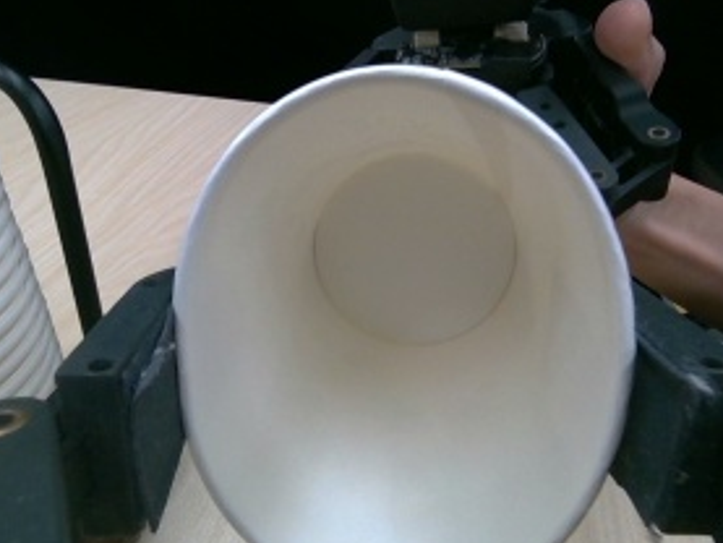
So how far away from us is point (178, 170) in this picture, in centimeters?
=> 39.5
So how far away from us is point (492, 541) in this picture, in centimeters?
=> 8.0
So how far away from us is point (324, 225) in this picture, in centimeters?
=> 11.6
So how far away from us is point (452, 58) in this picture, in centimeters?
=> 18.4
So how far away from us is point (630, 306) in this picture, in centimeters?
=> 7.2
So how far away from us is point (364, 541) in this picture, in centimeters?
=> 8.4
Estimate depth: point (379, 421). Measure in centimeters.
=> 10.3
